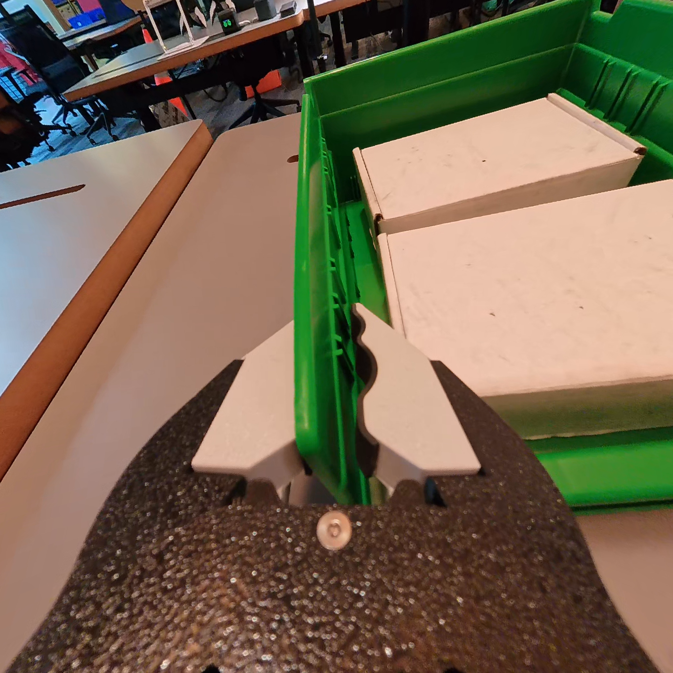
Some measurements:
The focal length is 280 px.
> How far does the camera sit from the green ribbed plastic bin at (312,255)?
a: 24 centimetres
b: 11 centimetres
b
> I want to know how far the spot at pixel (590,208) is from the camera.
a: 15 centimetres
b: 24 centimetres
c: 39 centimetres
a
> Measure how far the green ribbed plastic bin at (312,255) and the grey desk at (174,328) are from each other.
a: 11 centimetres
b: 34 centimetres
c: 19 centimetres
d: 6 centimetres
c
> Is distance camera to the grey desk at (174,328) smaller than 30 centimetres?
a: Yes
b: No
a
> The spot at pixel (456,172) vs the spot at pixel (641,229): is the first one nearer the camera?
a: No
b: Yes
a
